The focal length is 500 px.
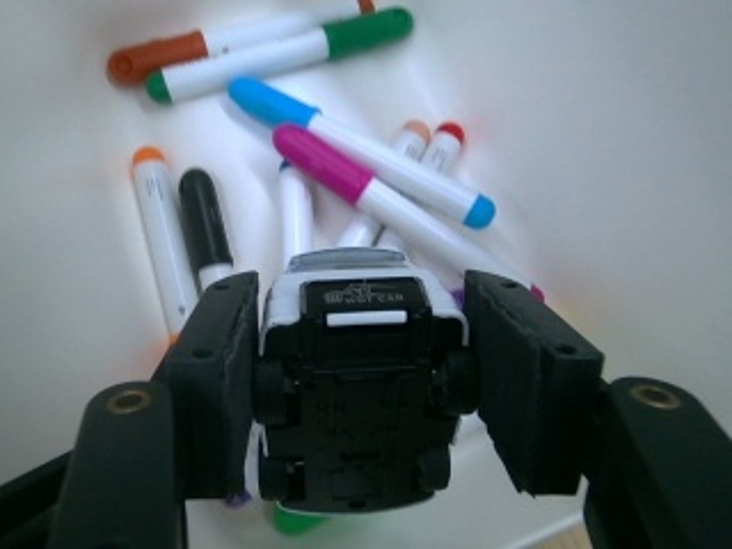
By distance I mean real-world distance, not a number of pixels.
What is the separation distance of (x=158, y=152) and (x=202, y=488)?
0.622ft

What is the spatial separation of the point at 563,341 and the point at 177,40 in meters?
0.223

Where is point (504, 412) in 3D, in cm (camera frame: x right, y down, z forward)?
(2.3, 2.3, 8.5)

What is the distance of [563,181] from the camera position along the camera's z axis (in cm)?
20.6

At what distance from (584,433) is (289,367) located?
49 mm

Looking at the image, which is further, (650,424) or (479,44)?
(479,44)

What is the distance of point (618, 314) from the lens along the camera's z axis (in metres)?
0.203

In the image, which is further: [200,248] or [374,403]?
[200,248]

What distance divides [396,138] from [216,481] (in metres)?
0.201

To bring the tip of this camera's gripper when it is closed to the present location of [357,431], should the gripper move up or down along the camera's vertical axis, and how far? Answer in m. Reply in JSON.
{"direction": "down", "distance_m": 0.024}

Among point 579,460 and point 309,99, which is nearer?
point 579,460

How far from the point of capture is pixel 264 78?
0.247m

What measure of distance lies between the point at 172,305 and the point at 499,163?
0.529ft

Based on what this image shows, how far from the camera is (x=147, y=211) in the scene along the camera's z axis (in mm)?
218

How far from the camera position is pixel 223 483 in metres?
0.072

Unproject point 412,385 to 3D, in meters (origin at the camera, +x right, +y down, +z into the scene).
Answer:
(0.009, 0.021, 0.095)

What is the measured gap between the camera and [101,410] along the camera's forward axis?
6.2cm

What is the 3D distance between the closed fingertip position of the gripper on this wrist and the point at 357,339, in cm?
2.1

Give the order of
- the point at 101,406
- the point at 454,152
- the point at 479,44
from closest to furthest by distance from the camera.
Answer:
1. the point at 101,406
2. the point at 479,44
3. the point at 454,152

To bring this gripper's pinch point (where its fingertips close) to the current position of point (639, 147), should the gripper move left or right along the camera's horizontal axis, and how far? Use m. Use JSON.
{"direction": "right", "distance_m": 0.091}

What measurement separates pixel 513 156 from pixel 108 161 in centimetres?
18.2

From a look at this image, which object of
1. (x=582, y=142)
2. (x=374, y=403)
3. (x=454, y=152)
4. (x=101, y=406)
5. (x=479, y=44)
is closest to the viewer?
(x=101, y=406)

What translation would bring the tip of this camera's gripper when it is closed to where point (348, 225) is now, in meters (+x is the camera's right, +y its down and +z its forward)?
(-0.007, -0.029, 0.120)

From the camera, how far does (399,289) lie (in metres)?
0.098

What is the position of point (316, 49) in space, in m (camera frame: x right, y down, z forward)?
(-0.025, -0.111, 0.243)

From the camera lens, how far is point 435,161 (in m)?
0.240

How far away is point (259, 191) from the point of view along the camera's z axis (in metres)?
0.235
